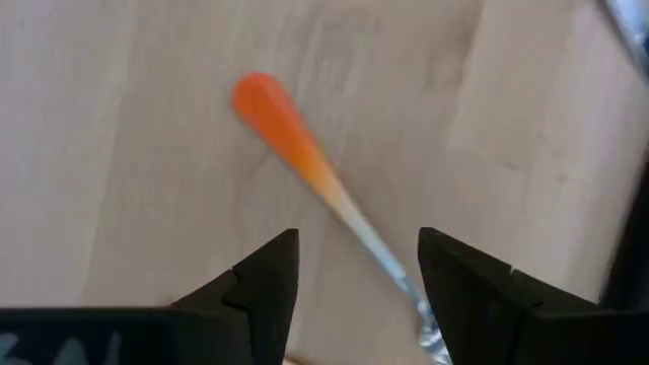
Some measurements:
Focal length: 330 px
Q1. Left or right in the image: which way should the orange-handled utensil near (294,137) be moved to line up with the gripper?
A1. Right.

Q2. Say left or right: where is the metal shaft near (377,258) relative to the gripper in the picture?
A2. Right.

Q3. In the photo, compared with the orange-handled utensil near (294,137), is the metal shaft near (377,258) down or up?
A3. Down.

Q4. Does forward motion of 2 cm put the gripper's fingertips on the near side of the point level with the metal shaft near (377,258)?
A4. Yes.

